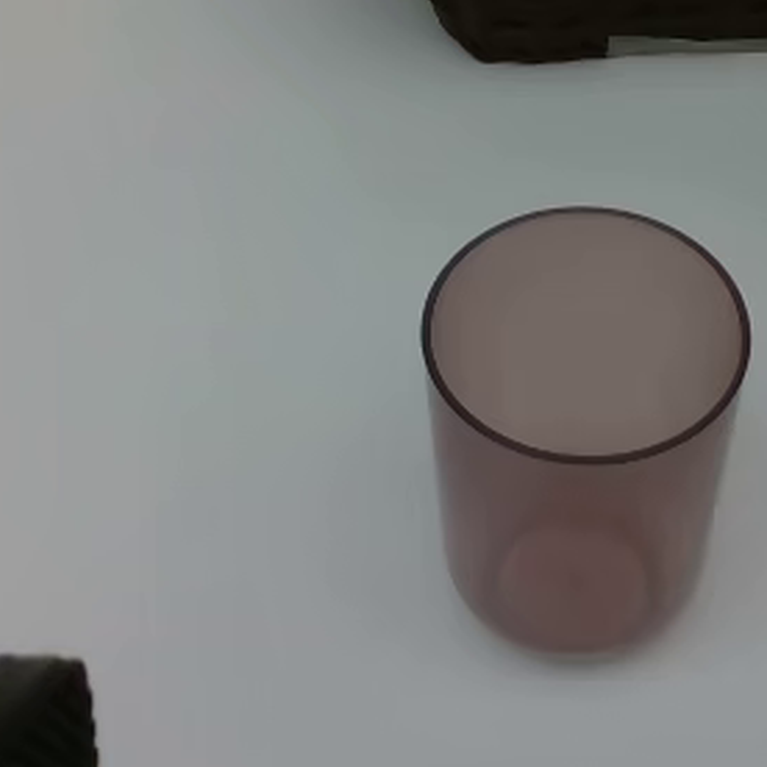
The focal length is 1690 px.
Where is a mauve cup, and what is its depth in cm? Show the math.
Location: (587, 337)
Edge pixels: (586, 209), (586, 654)
Apparent size = 654 - 209 = 445 px
True size ≈ 10.7 cm
Distance from the camera = focal length × true size / apparent size = 1690 × 10.7 / 445 = 40.6 cm
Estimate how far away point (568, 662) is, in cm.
41.3
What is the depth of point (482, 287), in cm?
37.8
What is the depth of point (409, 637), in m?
0.42
